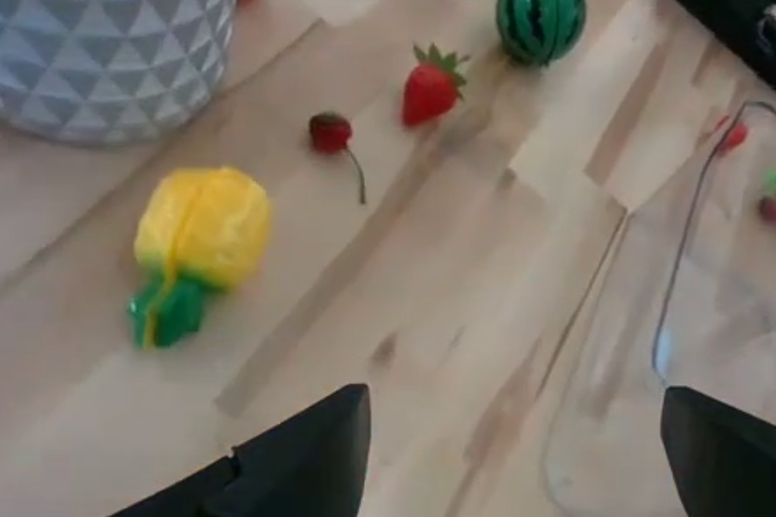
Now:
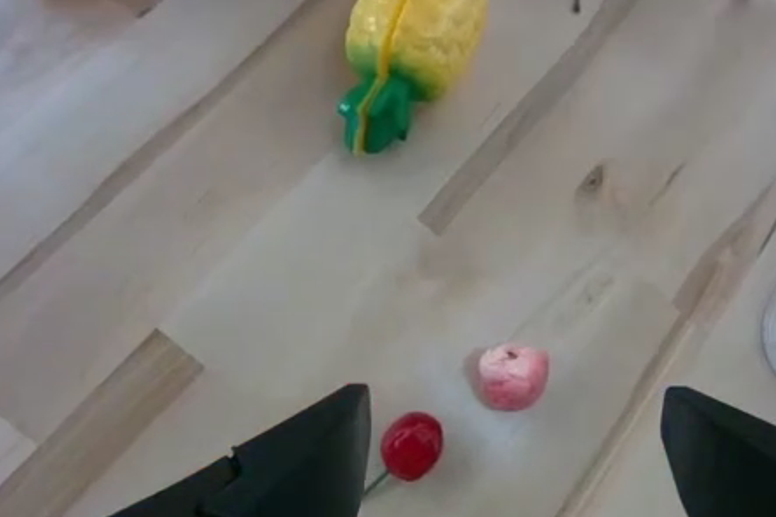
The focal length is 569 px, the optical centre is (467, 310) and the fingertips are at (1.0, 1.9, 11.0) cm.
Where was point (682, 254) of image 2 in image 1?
[469, 410]
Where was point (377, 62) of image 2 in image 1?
[164, 268]
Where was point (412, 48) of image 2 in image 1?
[198, 255]
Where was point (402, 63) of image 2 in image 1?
[188, 268]
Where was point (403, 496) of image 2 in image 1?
out of view
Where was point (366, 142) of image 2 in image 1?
[157, 338]
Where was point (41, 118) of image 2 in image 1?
out of view
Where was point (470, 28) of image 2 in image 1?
[255, 234]
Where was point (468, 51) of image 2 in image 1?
[255, 251]
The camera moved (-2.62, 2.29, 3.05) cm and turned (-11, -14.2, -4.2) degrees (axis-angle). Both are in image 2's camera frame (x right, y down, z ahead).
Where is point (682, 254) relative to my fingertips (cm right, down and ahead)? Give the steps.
In image 1: (469, 410)
Lens distortion: small
Without the rotation = (469, 410) rotated by (11, 14.2, 4.2) degrees = (609, 306)
Shift in x = 609 - 682 = -73 px
Pixels from centre = 609 - 467 = 142 px
Depth = (focal length * move right - pixels from centre * move ahead) / shift = (569 * (-2.62) - 142 * 3.05) / (-73) = (-1490.78 - 433.1) / (-73) = -1923.88 / (-73) = 26.4 cm
Right of the camera = (x - centre x) * depth / focal length = (682 - 467) * 26.4 / 569 = 10.0 cm
Down from the camera = (y - centre y) * depth / focal length = (254 - 310) * 26.4 / 569 = -2.6 cm
From the fingertips = (right, down, depth) - fingertips = (10.0, -2.6, 26.4) - (1.0, 1.9, 11.0) = (9.0, -4.5, 15.4) cm
Is that point where the fingertips would close? no
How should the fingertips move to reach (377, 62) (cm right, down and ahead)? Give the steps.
In image 1: (164, 268)
Lens distortion: small
Without the rotation = (164, 268) rotated by (11, 14.2, 4.2) degrees = (327, 148)
Shift in y = 148 - 62 = 86 px
Pixels from centre = 148 - 310 = -162 px
Depth = (focal length * move down - pixels from centre * move ahead) / shift = (569 * 2.29 - (-162) * 3.05) / 86 = (1303.01 - (-494.1)) / 86 = 1797.11 / 86 = 20.9 cm
Right of the camera = (x - centre x) * depth / focal length = (377 - 467) * 20.9 / 569 = -3.3 cm
Down from the camera = (y - centre y) * depth / focal length = (62 - 310) * 20.9 / 569 = -9.1 cm
From the fingertips = (right, down, depth) - fingertips = (-3.3, -9.1, 20.9) - (1.0, 1.9, 11.0) = (-4.3, -11.0, 9.9) cm
Is that point where the fingertips would close? no
